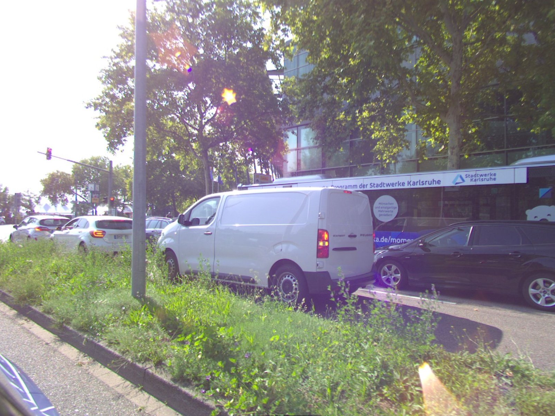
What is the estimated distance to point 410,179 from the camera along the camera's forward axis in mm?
9746

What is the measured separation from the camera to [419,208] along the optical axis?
33.9 feet

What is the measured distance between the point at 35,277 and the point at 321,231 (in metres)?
5.34

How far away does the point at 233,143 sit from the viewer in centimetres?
2624

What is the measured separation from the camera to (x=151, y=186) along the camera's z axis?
53.1m

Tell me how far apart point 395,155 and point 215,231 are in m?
14.8

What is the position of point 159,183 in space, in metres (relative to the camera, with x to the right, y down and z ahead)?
(-17.56, -3.57, 52.35)

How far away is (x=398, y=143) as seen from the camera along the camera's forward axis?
18446 millimetres

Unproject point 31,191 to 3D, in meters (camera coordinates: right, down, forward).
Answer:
(-55.88, -3.54, 81.45)

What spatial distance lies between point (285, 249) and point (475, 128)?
16134mm

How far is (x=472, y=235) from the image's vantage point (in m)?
6.56

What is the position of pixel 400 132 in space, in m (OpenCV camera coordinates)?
(6.65, -3.95, 18.41)

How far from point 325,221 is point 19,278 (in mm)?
5662

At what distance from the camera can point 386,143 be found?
18.5 meters

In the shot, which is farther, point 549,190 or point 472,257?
point 549,190

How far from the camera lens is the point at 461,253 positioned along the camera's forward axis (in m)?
6.27

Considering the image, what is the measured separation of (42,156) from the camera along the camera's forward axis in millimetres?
24130

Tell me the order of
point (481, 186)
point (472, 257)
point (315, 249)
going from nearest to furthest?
1. point (315, 249)
2. point (472, 257)
3. point (481, 186)

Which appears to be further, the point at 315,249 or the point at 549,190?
the point at 549,190

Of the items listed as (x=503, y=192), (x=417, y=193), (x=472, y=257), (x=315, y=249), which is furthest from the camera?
(x=417, y=193)

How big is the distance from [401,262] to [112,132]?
62.9 feet

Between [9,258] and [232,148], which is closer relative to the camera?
[9,258]

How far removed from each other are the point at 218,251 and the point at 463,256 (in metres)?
4.44
